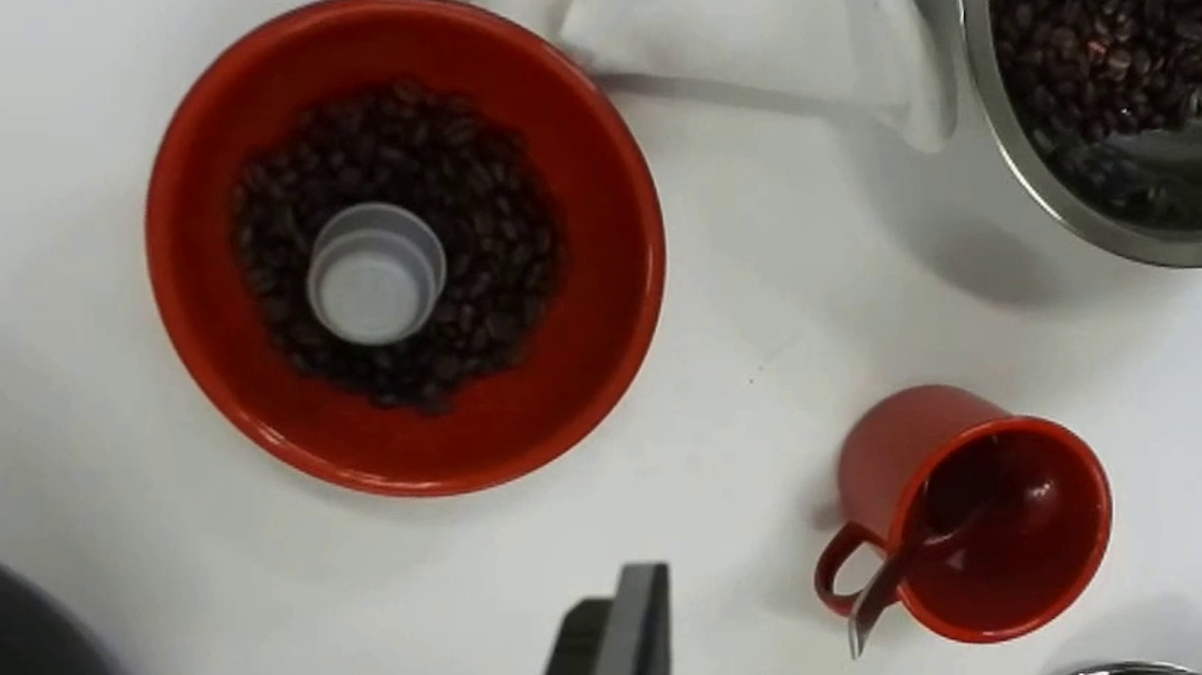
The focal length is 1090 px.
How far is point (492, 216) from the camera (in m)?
0.404
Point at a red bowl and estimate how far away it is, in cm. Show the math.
Location: (353, 42)
Opposite edges: (147, 244), (663, 244)
Size in pixels = 663 - 147 = 516 px
True size ≈ 16.2 cm
Distance = focal length · true size / size in pixels = 1090 · 16.2 / 516 = 34.2 cm
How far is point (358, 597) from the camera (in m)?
0.445
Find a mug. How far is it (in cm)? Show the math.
Location: (1031, 549)
Opposite edges: (840, 489), (1106, 547)
Size in pixels = √((1106 - 840)² + (547 - 489)²) = 272 px
True size ≈ 11.0 cm
Distance = focal length · true size / size in pixels = 1090 · 11.0 / 272 = 44.1 cm
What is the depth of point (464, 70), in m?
0.369
